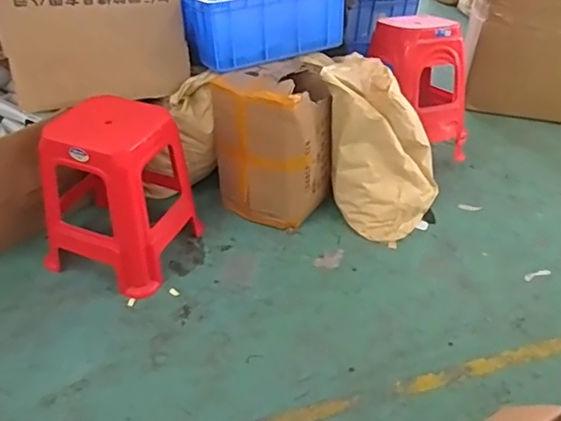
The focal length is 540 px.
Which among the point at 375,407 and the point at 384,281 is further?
the point at 384,281

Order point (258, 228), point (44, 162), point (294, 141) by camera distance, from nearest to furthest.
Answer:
1. point (44, 162)
2. point (294, 141)
3. point (258, 228)

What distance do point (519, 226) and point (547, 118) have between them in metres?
0.871

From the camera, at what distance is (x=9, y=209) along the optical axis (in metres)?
1.720

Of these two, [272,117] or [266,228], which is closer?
[272,117]

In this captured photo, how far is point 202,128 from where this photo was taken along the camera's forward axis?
1837 mm

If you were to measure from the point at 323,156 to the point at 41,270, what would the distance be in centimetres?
98.0

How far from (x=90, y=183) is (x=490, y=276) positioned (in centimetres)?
136.2

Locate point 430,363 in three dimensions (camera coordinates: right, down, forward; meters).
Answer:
(0.408, 0.410, 1.495)

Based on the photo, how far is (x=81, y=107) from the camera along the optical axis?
1591mm

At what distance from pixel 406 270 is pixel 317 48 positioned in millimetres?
824

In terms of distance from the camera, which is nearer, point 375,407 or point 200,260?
point 375,407

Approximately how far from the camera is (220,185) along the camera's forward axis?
1.894m

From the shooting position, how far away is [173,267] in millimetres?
1791

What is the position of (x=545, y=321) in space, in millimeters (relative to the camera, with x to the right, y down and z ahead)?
(783, 324, 1613)

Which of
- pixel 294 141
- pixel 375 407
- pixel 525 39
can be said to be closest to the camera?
pixel 375 407

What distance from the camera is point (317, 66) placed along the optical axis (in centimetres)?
182.1

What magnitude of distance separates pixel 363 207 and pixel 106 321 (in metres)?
0.890

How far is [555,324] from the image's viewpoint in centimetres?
159.9

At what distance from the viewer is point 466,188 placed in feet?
6.941

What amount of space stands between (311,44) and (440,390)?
1168 millimetres

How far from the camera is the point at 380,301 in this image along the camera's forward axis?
1670mm

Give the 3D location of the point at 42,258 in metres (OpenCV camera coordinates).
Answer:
(-0.765, 0.151, 1.788)
